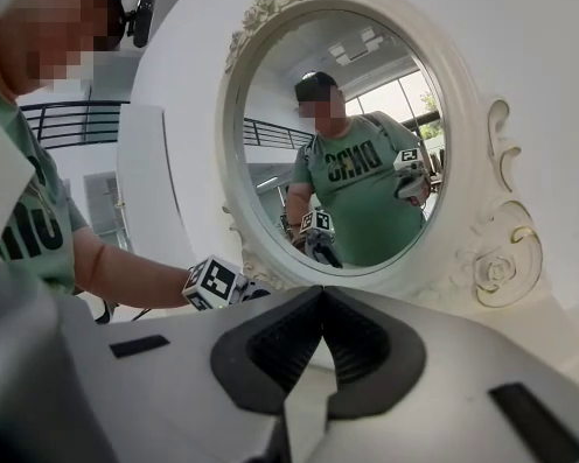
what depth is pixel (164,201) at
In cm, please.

Around 84.9 cm

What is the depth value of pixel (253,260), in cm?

Around 48.6 cm

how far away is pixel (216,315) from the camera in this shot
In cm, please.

Around 8.2 cm

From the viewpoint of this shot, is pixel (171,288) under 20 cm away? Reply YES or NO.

NO

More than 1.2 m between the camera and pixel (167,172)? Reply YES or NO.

NO

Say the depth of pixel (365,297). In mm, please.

Around 89 mm

